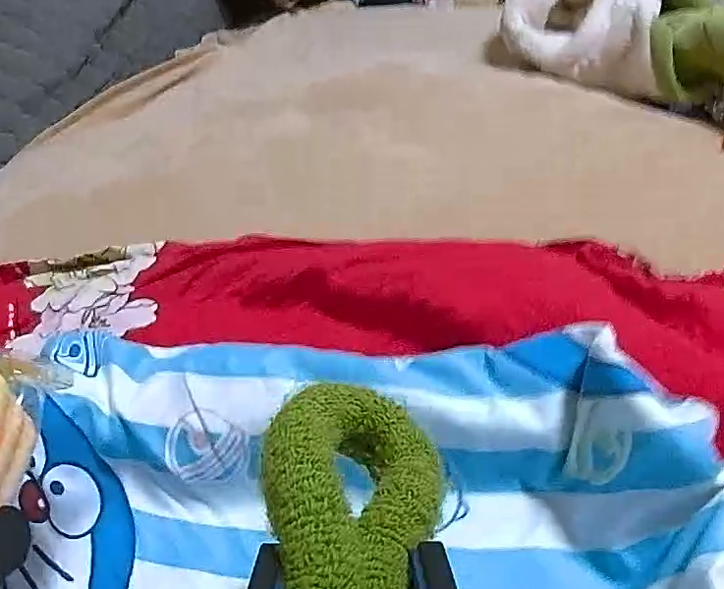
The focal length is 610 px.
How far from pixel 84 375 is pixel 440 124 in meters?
0.46

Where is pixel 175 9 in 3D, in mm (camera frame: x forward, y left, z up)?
(1224, 411, 665)

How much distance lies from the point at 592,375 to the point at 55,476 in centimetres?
22.1

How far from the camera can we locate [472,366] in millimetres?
222

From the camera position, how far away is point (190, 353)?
252mm

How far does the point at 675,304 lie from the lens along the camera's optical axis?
28.6 cm

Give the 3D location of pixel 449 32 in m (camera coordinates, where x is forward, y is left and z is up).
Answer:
(1.019, -0.155, 0.480)

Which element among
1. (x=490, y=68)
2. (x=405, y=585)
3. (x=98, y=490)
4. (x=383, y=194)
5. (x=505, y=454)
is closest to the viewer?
(x=405, y=585)

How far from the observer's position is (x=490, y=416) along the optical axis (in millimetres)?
213

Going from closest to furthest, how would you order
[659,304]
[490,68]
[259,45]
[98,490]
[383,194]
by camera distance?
[98,490] < [659,304] < [383,194] < [490,68] < [259,45]

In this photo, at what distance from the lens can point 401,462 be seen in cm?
12.2

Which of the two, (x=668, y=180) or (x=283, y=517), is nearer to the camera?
(x=283, y=517)

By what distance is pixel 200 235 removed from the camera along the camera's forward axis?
440 mm

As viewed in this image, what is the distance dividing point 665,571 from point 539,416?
2.86 inches

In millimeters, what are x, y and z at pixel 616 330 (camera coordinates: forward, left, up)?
(253, -113, -13)

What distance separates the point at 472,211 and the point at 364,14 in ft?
3.25

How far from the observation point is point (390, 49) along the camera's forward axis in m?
0.93

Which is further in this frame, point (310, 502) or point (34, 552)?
point (34, 552)

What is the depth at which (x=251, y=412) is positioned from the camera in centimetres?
22.7

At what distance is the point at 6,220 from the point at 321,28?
2.656 ft

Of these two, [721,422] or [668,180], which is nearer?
[721,422]

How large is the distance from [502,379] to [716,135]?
562mm

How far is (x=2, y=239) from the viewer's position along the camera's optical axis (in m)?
0.51
